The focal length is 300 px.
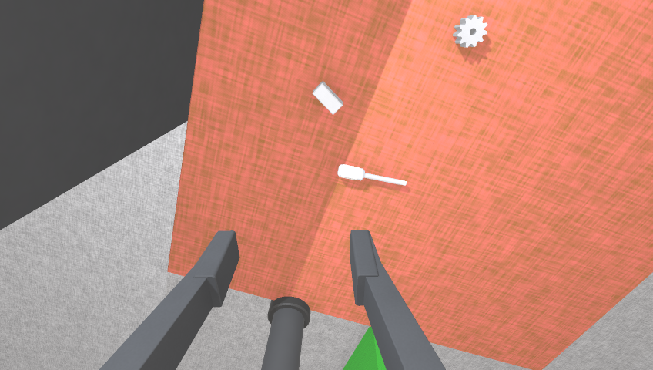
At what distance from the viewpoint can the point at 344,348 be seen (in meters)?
2.022

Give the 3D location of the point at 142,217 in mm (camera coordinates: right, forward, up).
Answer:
(-979, 1588, -175)

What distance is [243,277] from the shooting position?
603mm

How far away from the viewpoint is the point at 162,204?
5.076ft

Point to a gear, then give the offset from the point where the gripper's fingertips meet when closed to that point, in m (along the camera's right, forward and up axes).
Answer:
[470,31], offset (0.208, 0.226, 0.236)

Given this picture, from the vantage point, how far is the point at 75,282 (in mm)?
1821

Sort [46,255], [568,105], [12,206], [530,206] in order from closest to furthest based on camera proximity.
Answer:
[568,105]
[530,206]
[12,206]
[46,255]

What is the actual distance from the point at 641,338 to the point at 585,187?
7.608ft

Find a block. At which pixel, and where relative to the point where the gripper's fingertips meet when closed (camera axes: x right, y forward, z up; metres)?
(327,97), offset (0.020, 0.243, 0.154)

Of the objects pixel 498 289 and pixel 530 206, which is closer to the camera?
pixel 530 206

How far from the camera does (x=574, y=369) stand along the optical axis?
2.051 metres

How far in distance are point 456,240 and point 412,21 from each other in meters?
0.374

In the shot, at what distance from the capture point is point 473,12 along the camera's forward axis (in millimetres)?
384

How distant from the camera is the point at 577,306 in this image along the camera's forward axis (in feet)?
2.007

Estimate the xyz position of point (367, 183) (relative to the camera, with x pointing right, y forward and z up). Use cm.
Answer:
(6.9, 49.9, 0.3)

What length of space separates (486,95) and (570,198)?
0.245 meters

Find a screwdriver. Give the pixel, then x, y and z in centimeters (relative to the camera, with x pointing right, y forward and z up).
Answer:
[360, 173], at (5.4, 47.1, 1.9)

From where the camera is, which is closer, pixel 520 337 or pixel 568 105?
pixel 568 105

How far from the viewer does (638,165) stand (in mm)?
471

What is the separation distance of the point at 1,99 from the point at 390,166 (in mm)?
655
